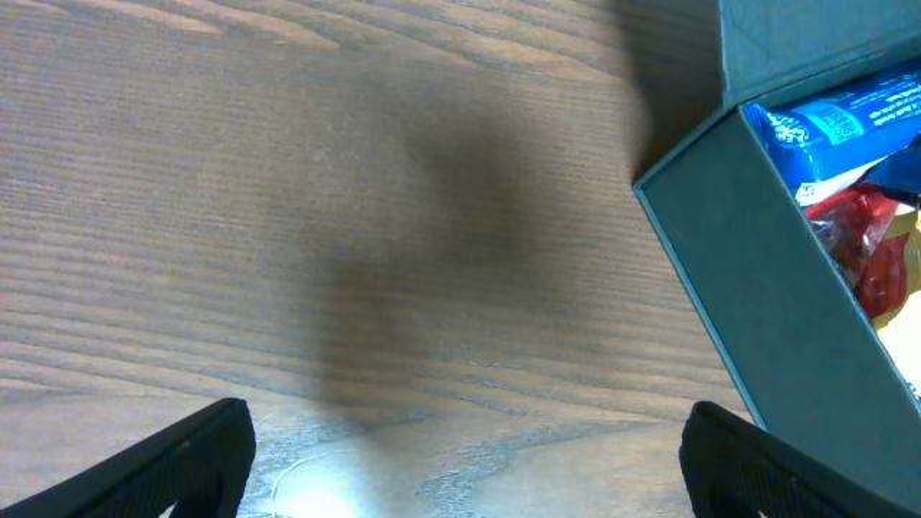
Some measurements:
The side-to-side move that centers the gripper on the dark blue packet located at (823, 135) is 14.6 cm right.
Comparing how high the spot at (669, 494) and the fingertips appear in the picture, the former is lower.
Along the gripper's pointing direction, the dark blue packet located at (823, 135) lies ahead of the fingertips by 12.0 cm.
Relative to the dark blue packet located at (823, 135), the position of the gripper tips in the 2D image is lower.
